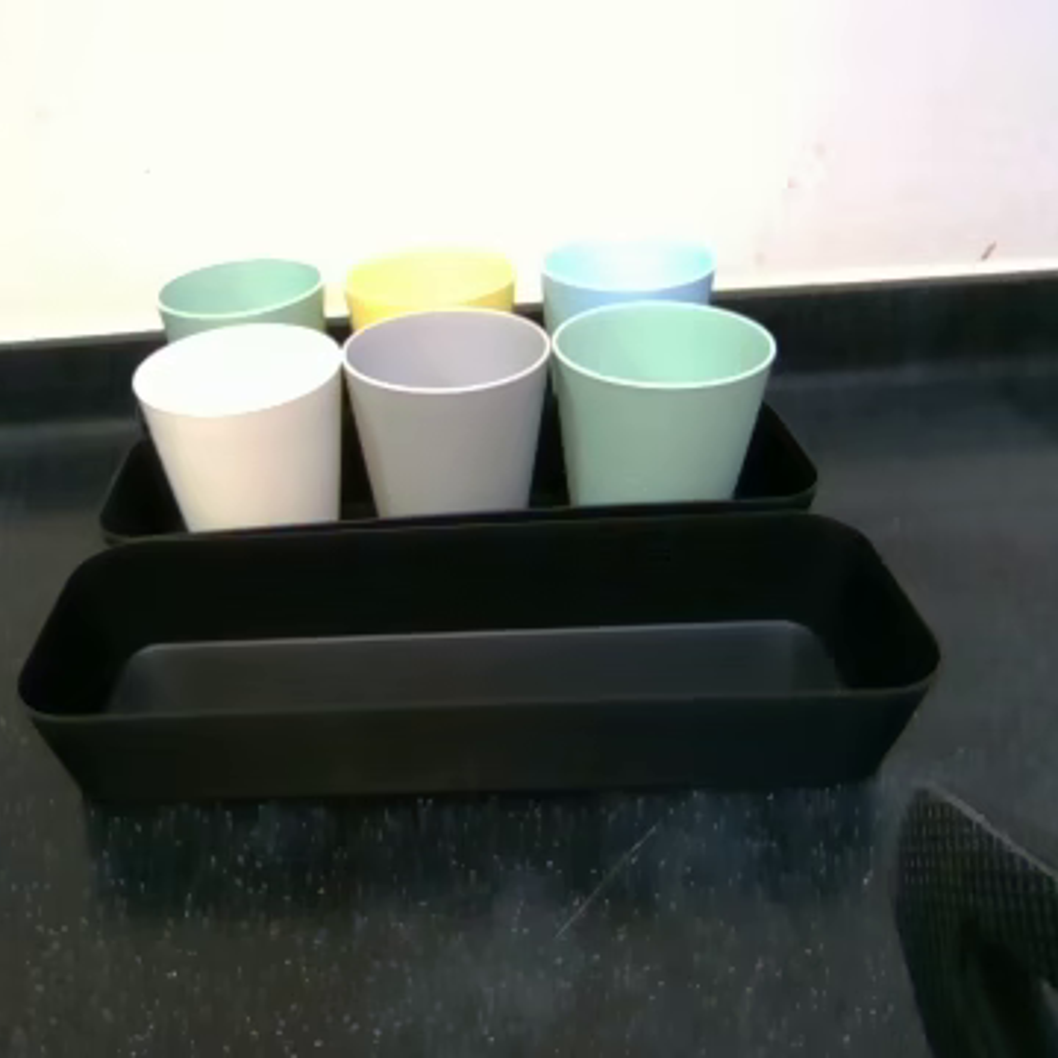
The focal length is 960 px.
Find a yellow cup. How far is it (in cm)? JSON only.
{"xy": [415, 280], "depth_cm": 42.6}
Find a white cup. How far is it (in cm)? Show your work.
Pixel: (245, 368)
Endpoints: (151, 433), (339, 419)
Span in pixels = √((339 - 151)² + (433 - 419)²) = 189 px
Physical span ≈ 6.5 cm
Distance from the camera = focal length · physical span / span in pixels = 960 · 6.5 / 189 = 33.0 cm
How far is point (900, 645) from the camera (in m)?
0.276
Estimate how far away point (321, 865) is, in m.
0.268
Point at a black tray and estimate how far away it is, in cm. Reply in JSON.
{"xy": [630, 650], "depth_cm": 32.4}
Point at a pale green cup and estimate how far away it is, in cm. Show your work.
Pixel: (630, 395)
Endpoints: (559, 404), (759, 404)
Span in pixels = 759 - 559 = 200 px
Physical span ≈ 6.4 cm
Distance from the camera = focal length · physical span / span in pixels = 960 · 6.4 / 200 = 30.7 cm
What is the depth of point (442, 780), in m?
0.277
